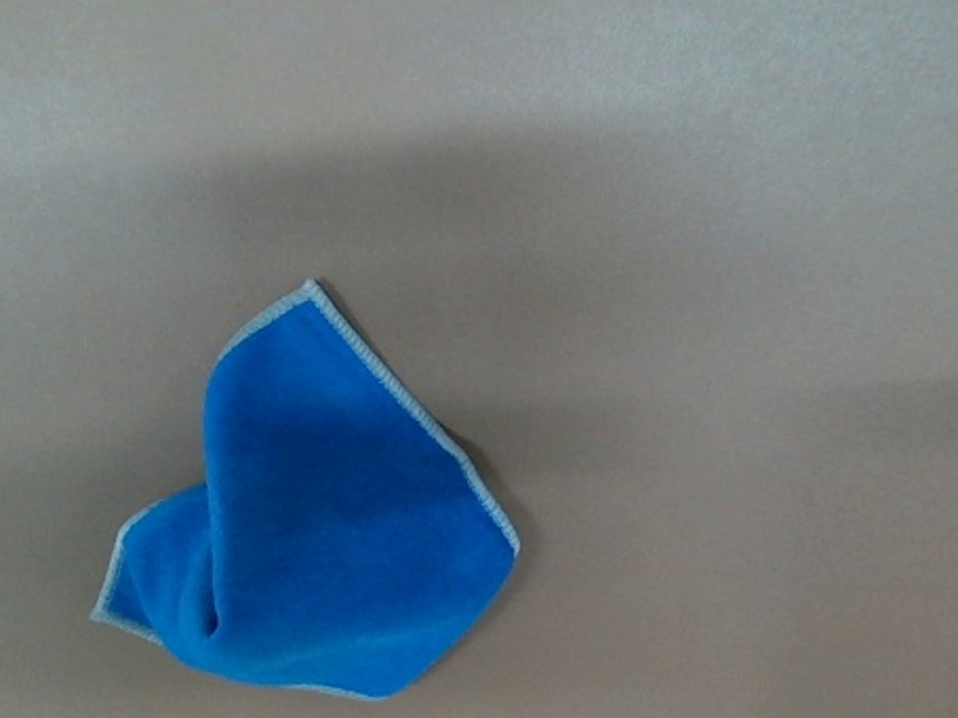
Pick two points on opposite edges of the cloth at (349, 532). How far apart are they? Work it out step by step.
Physical span: about 14.1 cm
Edge pixels: (205, 451), (483, 609)
Span in pixels = sqrt((483 - 205)^2 + (609 - 451)^2) = 320 px
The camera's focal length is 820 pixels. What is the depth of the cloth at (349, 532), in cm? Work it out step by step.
Distance = focal length * physical span / span in pixels = 820 * 14.1 / 320 = 36.1 cm
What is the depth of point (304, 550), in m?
0.323
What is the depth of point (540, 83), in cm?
30.4
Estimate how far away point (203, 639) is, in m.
0.311
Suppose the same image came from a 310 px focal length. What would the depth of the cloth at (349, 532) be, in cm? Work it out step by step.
Distance = focal length * physical span / span in pixels = 310 * 14.1 / 320 = 13.7 cm
